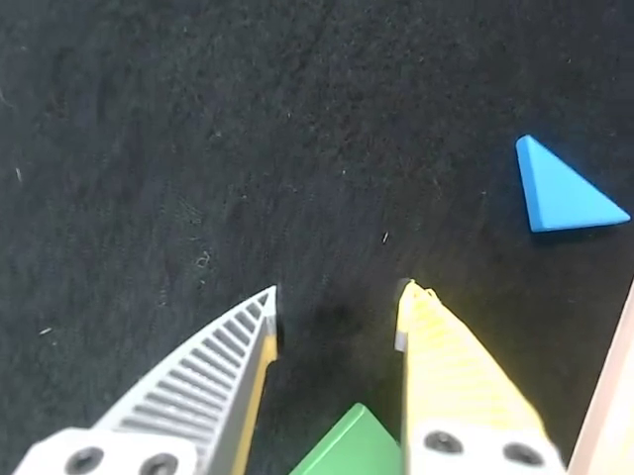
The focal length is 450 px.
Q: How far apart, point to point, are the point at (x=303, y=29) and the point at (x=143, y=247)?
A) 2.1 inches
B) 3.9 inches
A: B) 3.9 inches
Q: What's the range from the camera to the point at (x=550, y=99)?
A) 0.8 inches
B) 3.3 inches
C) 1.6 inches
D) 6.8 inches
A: D) 6.8 inches
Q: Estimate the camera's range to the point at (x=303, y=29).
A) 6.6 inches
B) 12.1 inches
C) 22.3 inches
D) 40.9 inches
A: A) 6.6 inches
